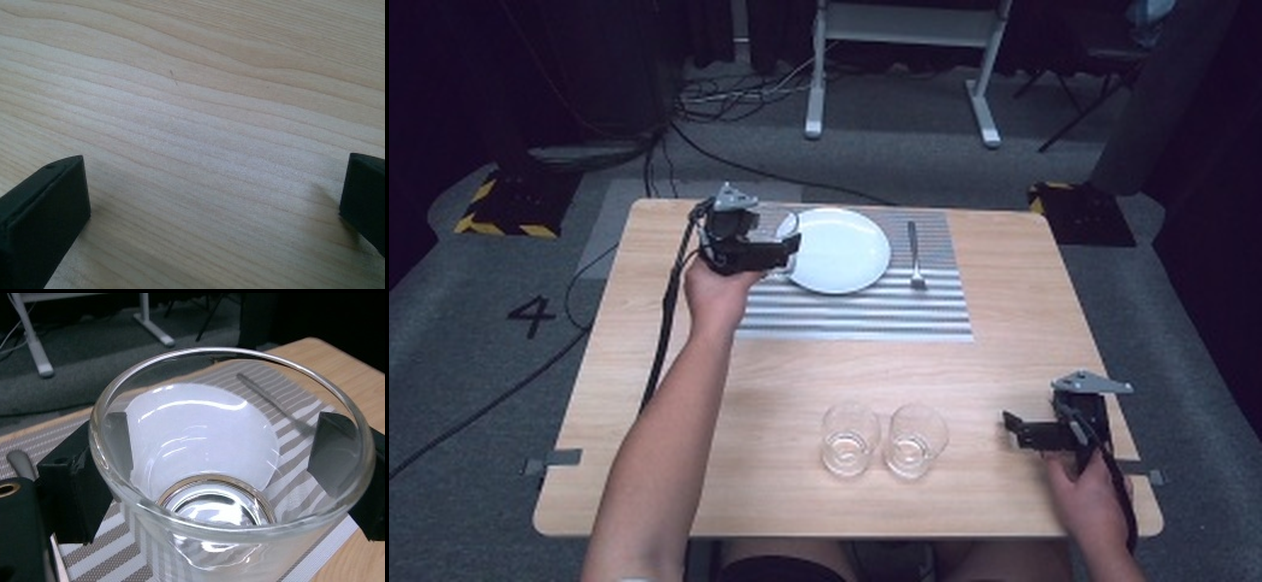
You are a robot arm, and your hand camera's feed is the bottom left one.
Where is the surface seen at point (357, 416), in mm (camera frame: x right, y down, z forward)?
(55, -7, 83)

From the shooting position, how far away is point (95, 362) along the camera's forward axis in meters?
1.636

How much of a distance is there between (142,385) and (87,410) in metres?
0.274

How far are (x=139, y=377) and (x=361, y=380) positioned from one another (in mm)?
491

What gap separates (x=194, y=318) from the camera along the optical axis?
209.4 cm

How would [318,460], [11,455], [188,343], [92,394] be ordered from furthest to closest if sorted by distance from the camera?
[188,343] > [92,394] > [11,455] > [318,460]

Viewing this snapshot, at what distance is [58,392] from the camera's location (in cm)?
142.3

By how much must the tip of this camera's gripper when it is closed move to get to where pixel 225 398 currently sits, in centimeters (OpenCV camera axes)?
(0.6, -1.5, 2.4)

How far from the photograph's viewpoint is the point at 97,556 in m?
0.229

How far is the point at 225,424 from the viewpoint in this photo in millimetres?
139

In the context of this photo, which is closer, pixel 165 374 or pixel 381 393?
pixel 165 374

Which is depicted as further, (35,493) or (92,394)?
(92,394)

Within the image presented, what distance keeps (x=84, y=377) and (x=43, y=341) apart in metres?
0.509

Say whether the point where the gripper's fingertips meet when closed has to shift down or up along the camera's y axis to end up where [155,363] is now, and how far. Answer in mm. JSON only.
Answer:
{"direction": "up", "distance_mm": 25}

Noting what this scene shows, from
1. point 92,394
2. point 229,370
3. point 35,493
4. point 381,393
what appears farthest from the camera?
point 92,394

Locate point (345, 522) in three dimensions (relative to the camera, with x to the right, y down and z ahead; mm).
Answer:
(161, 89, 264)

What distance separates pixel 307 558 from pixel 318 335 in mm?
1143

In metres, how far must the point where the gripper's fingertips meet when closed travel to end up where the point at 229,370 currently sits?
0.031

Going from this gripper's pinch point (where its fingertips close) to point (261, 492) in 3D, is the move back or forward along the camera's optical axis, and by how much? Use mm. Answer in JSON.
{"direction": "forward", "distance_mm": 32}

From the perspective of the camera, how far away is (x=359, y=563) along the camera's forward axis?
23.6cm

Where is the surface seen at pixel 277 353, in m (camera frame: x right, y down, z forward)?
(0.165, -0.163, 0.499)

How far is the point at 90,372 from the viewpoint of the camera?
5.105 feet

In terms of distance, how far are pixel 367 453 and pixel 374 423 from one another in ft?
1.244

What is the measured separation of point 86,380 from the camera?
1512 mm

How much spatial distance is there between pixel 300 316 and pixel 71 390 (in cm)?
122.6

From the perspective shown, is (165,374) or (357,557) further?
(357,557)

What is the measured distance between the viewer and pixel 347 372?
47.3 cm
